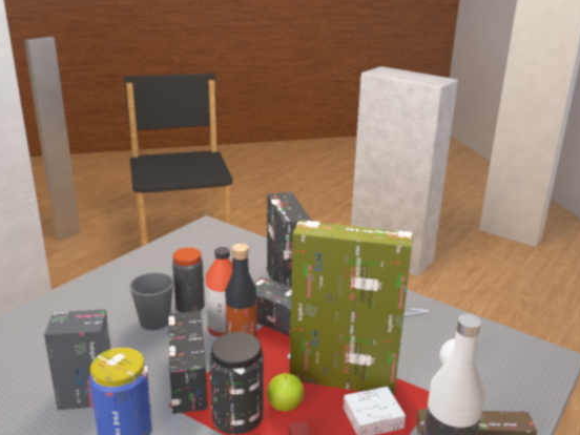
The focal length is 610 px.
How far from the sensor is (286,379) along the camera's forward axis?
1.06 m

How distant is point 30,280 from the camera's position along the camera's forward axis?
6.321 ft

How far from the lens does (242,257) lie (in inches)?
44.30

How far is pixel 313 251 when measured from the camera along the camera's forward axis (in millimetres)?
1020

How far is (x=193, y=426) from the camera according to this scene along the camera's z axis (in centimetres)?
104.6

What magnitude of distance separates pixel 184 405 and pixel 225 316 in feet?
0.73

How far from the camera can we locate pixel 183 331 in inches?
44.47

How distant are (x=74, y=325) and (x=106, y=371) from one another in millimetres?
125

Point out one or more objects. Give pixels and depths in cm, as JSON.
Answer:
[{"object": "jar", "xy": [121, 398], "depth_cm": 94.6}, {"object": "box", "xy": [348, 305], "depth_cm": 105.1}]

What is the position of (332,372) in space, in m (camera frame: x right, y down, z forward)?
(0.078, 0.283, 1.120)

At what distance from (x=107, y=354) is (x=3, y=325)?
43.2 centimetres

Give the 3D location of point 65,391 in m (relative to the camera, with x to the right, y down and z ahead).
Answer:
(-0.380, 0.296, 1.061)

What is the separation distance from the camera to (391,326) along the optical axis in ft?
3.45

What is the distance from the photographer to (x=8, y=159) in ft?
5.75

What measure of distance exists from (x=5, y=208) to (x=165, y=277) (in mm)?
752
